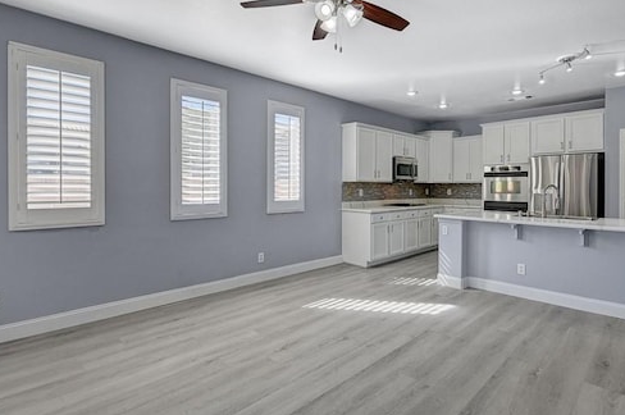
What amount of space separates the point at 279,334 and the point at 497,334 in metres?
1.91

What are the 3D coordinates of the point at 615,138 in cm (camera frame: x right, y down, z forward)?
(439, -99, 487)

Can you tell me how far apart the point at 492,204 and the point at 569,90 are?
7.29 feet

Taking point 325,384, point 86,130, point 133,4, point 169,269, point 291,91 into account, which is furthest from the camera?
point 291,91

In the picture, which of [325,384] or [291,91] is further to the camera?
[291,91]

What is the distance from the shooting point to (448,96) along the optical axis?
18.8 ft

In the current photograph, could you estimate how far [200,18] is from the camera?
3.22 m

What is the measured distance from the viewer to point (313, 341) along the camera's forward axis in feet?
10.3

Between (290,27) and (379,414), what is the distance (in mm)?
3140

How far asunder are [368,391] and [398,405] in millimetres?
231

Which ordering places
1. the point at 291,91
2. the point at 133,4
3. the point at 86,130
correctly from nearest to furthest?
the point at 133,4 → the point at 86,130 → the point at 291,91

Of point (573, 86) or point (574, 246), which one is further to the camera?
point (573, 86)

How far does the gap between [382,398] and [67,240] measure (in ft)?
10.1

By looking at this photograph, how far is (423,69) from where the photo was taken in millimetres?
4411

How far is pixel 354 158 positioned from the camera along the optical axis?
5.99 meters

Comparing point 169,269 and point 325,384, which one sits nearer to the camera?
point 325,384

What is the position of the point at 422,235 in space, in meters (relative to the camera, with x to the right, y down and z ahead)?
(2.06, 0.51, 6.68)

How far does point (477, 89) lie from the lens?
5223mm

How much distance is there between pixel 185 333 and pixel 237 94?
2.89m

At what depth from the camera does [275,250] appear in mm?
5226

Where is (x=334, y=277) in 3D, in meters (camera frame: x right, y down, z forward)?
(0.34, 0.98, 5.22)

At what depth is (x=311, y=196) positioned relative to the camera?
5.70m

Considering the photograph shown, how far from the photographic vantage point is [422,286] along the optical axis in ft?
15.2
